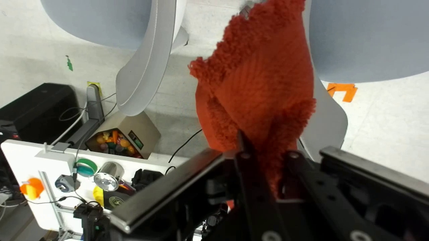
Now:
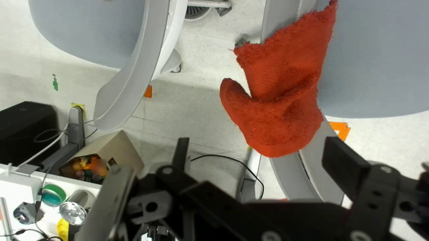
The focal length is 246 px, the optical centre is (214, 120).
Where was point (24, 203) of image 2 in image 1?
[62, 175]
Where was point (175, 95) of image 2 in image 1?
[184, 67]
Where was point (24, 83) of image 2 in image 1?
[40, 66]
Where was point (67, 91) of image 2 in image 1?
[82, 70]
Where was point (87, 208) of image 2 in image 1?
[117, 177]
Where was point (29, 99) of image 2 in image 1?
[47, 81]
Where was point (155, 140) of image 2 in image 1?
[168, 111]
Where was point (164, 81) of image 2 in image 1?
[172, 55]
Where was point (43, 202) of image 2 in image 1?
[78, 173]
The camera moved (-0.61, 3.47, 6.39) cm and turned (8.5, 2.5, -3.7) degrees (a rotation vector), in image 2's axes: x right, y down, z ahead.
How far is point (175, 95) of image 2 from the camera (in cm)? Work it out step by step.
In image 1: (184, 67)
Lens distortion: small
With the camera's turn undone = (184, 67) rotated by (-8.5, -2.5, 3.7) degrees = (176, 102)
Parallax in y = 102 - 95 = 7 px, too small to triangulate
Depth ≈ 134.8 cm
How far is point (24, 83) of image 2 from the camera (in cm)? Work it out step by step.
In image 1: (40, 66)
Lens distortion: small
With the camera's turn undone = (40, 66) rotated by (-8.5, -2.5, 3.7) degrees = (31, 91)
Parallax in y = 91 - 83 = 8 px, too small to triangulate
Depth ≈ 145.6 cm
